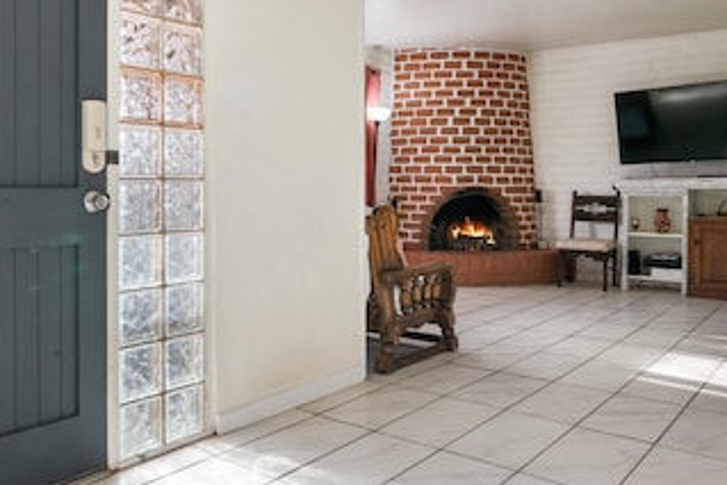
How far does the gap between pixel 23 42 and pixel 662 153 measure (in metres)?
6.65

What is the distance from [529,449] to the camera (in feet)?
9.62

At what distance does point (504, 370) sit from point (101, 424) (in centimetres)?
245

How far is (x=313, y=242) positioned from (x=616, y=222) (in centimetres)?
515

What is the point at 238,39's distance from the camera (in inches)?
113

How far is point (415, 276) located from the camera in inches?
169

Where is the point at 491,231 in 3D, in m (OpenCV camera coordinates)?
(1.42, -0.17, 7.85)

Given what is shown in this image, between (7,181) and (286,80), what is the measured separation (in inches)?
58.0

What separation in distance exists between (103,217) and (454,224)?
578 cm

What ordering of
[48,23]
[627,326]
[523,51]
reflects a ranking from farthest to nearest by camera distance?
[523,51] → [627,326] → [48,23]

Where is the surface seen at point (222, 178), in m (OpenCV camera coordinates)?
(-0.64, -0.29, 2.86)

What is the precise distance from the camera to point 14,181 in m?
2.12

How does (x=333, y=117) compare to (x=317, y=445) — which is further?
(x=333, y=117)

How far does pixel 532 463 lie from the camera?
279 centimetres

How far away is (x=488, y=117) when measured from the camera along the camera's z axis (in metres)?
7.62

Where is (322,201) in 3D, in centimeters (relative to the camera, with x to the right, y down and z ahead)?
(-23, -23, 347)

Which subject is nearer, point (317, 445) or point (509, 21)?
point (317, 445)

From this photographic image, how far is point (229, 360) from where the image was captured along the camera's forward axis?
9.77 feet

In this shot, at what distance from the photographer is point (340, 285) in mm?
3641

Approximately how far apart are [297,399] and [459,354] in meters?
1.46

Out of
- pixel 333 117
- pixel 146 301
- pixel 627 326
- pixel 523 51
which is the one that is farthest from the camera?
pixel 523 51

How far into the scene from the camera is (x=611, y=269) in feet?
25.3
